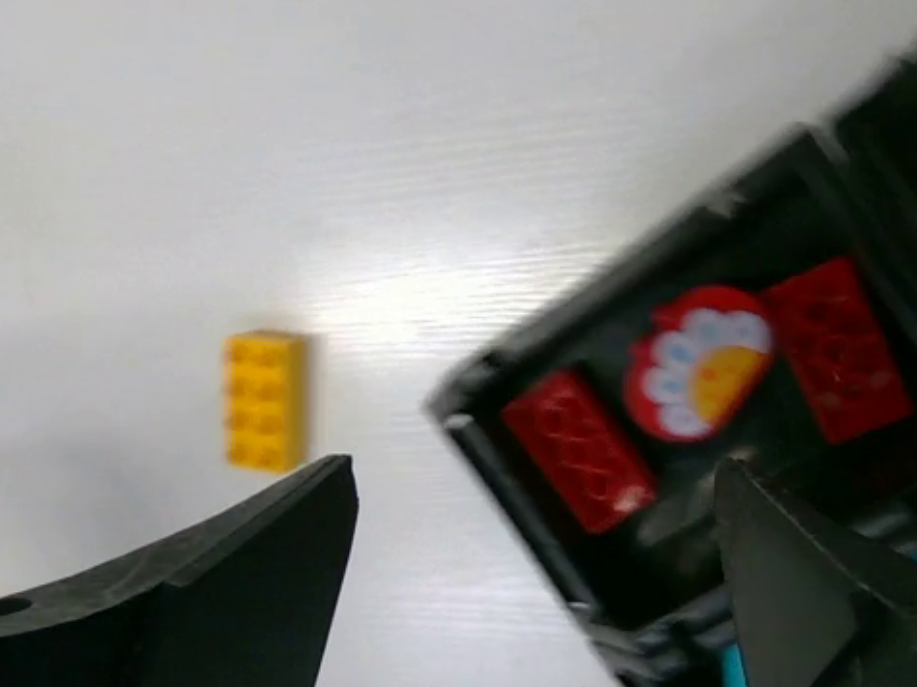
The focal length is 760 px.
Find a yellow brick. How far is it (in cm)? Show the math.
Position in the image: (263, 363)
Edges: (265, 332), (265, 469)
Span in pixels = 469 - 332 = 137 px
True span ≈ 6.5 cm
Depth = focal length * true span / span in pixels = 760 * 6.5 / 137 = 36.1 cm
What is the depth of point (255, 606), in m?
0.10
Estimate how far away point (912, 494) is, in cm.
23.1
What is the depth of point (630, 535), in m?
0.34
